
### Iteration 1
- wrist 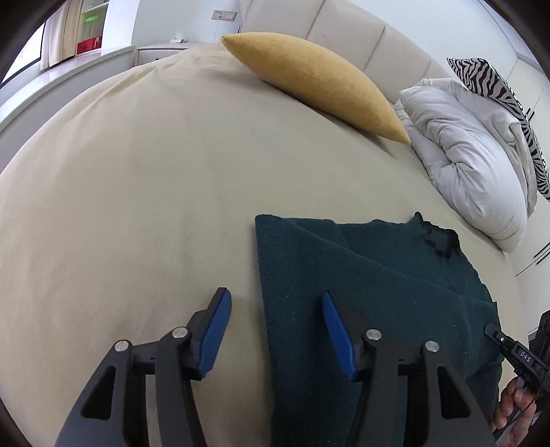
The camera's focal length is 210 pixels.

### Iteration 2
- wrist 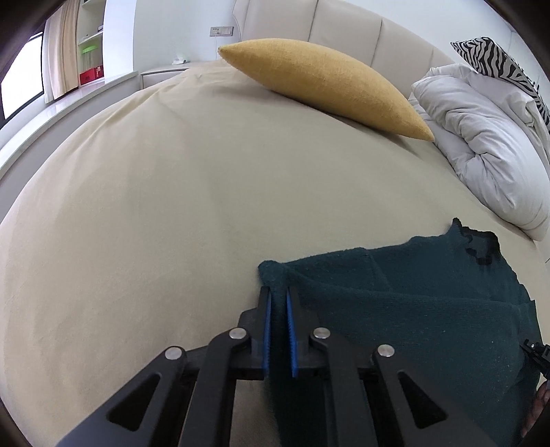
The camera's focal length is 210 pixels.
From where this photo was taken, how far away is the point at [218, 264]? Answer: 11.6cm
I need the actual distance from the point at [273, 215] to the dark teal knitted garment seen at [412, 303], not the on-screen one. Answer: 11.4cm
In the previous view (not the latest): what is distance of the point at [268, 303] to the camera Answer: 11.8cm
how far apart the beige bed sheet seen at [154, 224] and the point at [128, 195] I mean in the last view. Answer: 4.3cm
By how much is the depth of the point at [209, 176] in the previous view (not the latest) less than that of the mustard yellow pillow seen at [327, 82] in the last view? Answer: 10.7cm
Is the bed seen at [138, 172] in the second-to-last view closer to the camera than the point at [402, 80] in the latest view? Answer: yes
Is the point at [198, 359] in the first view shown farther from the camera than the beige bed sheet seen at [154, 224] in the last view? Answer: no
